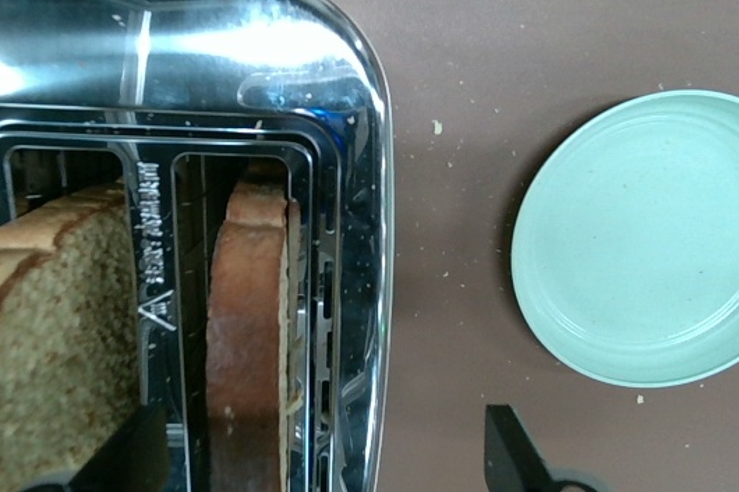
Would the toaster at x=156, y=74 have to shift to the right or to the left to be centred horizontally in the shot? right
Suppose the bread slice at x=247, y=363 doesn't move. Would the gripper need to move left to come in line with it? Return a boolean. true
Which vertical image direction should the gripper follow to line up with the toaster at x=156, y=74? up
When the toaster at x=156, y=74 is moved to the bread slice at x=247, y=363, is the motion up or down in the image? down
